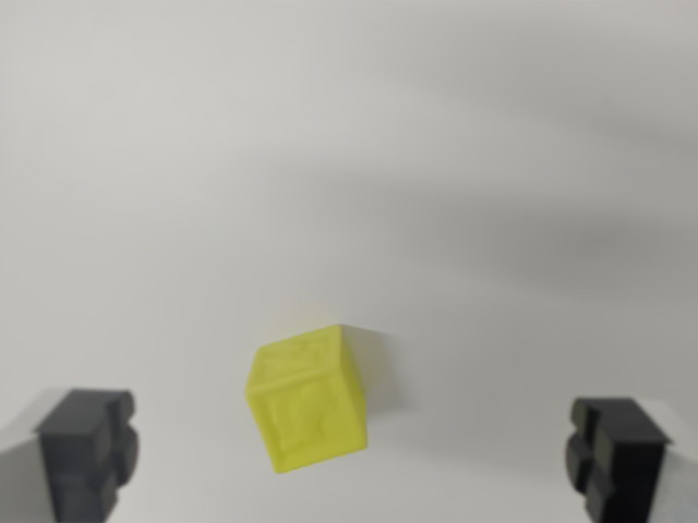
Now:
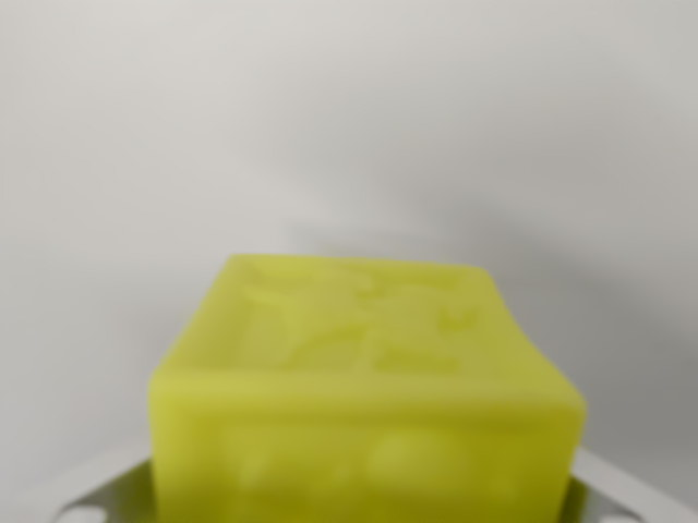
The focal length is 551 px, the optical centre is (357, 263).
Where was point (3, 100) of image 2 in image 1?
[128, 344]
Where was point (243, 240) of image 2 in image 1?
[248, 364]
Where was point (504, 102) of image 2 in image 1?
[336, 268]
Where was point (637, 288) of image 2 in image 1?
[435, 321]
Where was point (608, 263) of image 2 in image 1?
[415, 315]
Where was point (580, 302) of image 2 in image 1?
[412, 336]
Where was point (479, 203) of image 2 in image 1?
[345, 311]
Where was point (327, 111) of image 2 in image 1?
[262, 299]
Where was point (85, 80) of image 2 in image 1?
[158, 324]
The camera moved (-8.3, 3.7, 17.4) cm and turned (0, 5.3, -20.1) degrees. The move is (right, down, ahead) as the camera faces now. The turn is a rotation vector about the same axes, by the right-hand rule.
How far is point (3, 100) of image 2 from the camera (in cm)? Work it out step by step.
Same point in image 1: (128, 344)
Lens distortion: small
With the camera's turn undone = (128, 344) rotated by (0, -5.3, 20.1) degrees = (52, 251)
Shift in y = 251 - 100 = 151 px
Pixels from centre = 251 - 263 = -12 px
Depth = (focal length · move down - pixels from centre · move ahead) / shift = (551 · 3.7 - (-12) · 17.4) / 151 = (2038.7 - (-208.8)) / 151 = 2247.5 / 151 = 14.9 cm
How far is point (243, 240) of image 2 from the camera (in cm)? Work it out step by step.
Same point in image 1: (248, 364)
Lens distortion: small
With the camera's turn undone = (248, 364) rotated by (0, -5.3, 20.1) degrees = (166, 313)
Shift in x = 166 - 243 = -77 px
Pixels from centre = 166 - 357 = -191 px
Depth = (focal length · move right - pixels from centre · move ahead) / shift = (551 · (-8.3) - (-191) · 17.4) / (-77) = (-4573.3 - (-3323.4)) / (-77) = -1249.9 / (-77) = 16.2 cm
